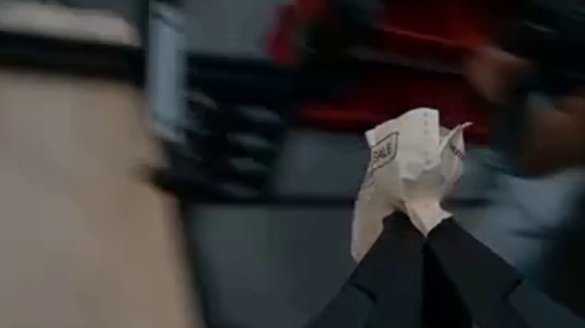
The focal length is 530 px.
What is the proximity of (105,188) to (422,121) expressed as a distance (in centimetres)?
44.6

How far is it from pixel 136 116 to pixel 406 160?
54.9 cm

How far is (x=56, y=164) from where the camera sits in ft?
1.696

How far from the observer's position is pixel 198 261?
47.2 cm

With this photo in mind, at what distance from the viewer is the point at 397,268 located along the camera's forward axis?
0.077 meters

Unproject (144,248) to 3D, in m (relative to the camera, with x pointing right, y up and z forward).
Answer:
(-0.122, -0.071, 0.465)

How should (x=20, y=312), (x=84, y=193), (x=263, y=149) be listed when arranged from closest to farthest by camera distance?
(x=20, y=312), (x=84, y=193), (x=263, y=149)

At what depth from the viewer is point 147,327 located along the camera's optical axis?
0.407 meters

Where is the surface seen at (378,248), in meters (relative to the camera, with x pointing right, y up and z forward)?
(0.014, -0.014, 0.086)

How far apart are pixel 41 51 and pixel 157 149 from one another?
0.187 meters

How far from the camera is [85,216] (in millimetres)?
477

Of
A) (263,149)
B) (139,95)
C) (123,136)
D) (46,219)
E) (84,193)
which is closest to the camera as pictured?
(46,219)

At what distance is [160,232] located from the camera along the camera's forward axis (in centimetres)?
48.5

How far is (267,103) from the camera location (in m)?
0.742

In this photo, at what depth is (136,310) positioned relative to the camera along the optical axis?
1.363 feet

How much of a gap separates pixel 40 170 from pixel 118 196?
0.235ft

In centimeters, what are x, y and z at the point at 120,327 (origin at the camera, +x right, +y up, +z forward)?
(-12.2, -11.7, 40.1)

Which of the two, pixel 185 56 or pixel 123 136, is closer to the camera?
pixel 123 136

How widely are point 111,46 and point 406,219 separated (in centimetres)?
65.0

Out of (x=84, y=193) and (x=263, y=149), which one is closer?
(x=84, y=193)

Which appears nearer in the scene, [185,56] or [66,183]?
[66,183]

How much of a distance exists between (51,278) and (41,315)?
3.4 centimetres

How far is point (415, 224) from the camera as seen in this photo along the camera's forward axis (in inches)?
3.77
